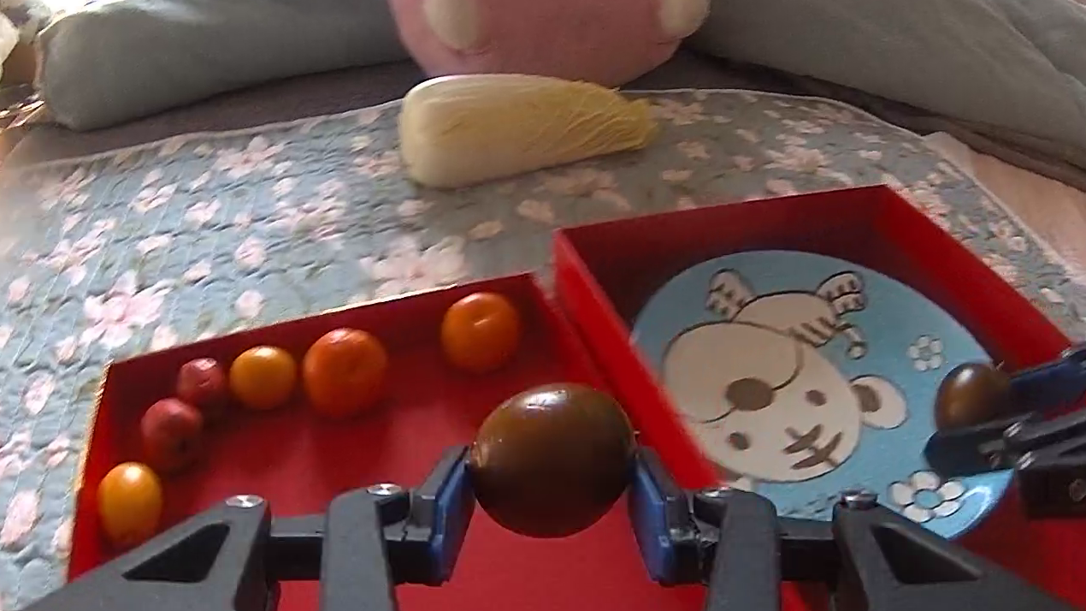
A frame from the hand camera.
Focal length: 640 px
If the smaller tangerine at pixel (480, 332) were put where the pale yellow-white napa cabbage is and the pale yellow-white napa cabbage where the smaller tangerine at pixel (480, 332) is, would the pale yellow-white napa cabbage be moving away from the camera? No.
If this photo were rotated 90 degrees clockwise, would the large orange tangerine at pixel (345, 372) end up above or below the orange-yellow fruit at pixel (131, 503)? Below.
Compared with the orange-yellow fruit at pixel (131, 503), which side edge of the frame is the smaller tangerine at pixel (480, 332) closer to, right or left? Right.
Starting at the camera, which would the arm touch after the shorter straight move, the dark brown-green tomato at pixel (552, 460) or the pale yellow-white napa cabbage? The dark brown-green tomato.
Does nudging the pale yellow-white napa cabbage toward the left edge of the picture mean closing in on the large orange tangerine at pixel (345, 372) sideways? Yes.
